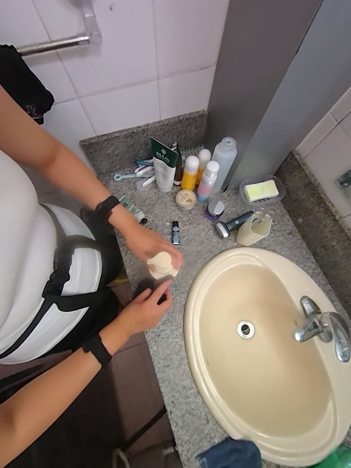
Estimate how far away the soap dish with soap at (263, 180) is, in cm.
65.6
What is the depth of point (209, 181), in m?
0.573
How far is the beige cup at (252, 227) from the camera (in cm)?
57.0
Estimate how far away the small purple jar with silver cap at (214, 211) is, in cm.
62.5
